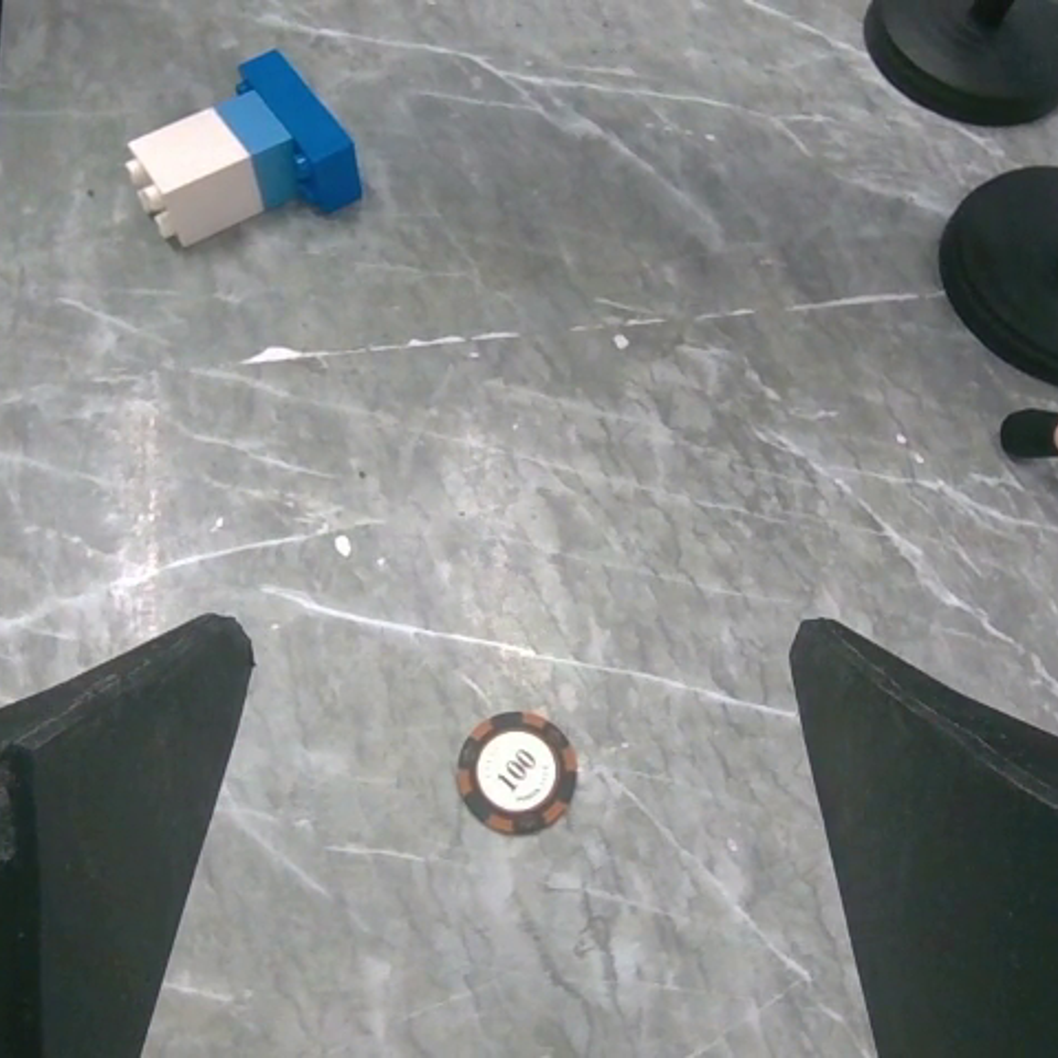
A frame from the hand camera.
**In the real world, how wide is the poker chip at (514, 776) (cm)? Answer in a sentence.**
The real width of the poker chip at (514, 776) is roughly 4.0 centimeters.

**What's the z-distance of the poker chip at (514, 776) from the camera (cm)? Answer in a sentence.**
Relative to the camera, the poker chip at (514, 776) sits at a depth of 32.1 centimeters.

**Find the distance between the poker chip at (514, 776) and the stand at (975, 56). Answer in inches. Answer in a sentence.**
The Euclidean distance from the poker chip at (514, 776) to the stand at (975, 56) measures 16.3 inches.

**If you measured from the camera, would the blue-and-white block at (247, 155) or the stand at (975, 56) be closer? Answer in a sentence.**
Out of the blue-and-white block at (247, 155) and the stand at (975, 56), closest to the camera is the blue-and-white block.

